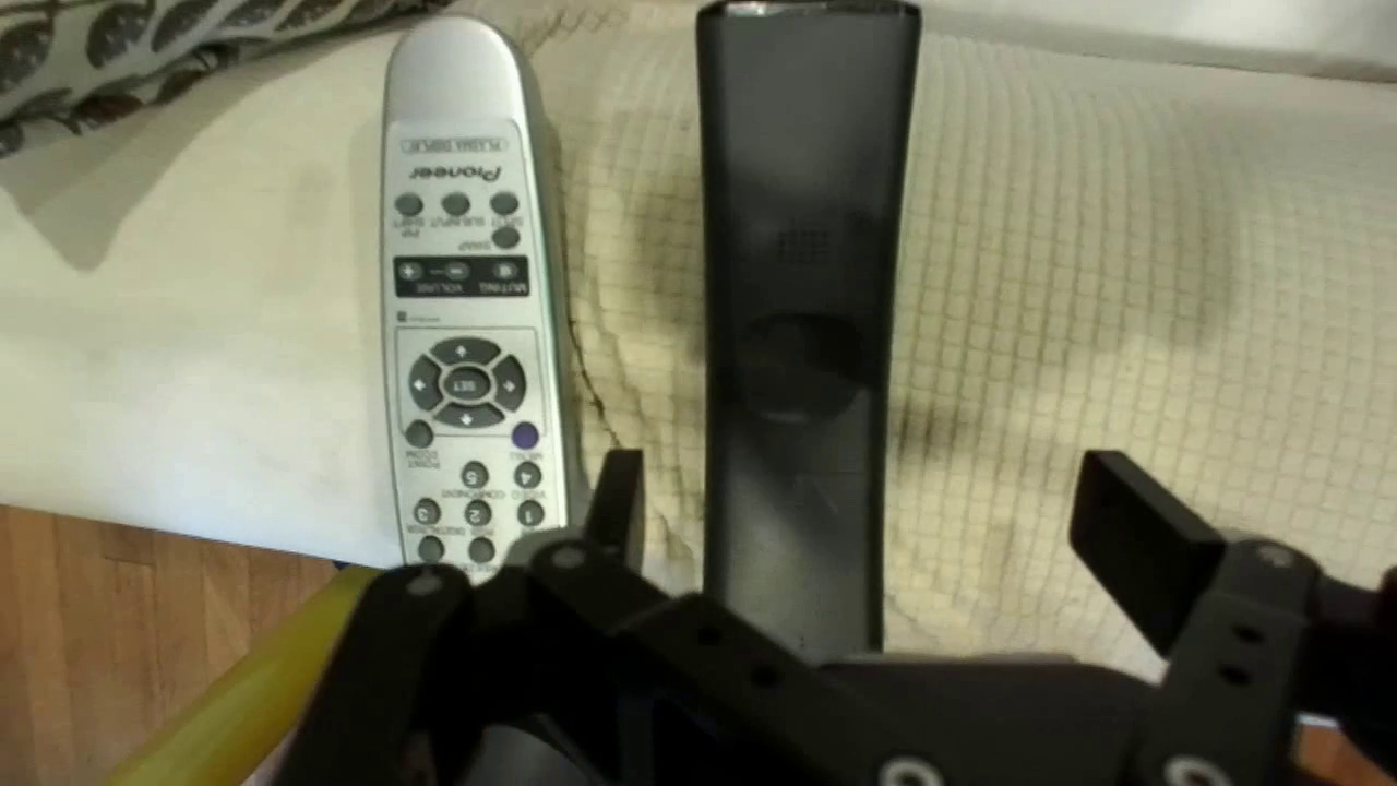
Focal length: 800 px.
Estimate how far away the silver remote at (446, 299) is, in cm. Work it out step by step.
Real size ≈ 4.6 cm
Edges: (382, 304), (559, 291)
Size in the image = √((559 − 382)² + (304 − 291)²) = 177 px
Depth = focal length × real size / size in the image = 800 × 4.6 / 177 = 20.8 cm
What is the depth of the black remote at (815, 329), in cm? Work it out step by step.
Real size ≈ 4.5 cm
Edges: (706, 329), (891, 329)
Size in the image = 891 − 706 = 185 px
Depth = focal length × real size / size in the image = 800 × 4.5 / 185 = 19.5 cm
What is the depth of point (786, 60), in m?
0.182
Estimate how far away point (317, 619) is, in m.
0.676
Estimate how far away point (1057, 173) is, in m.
0.229
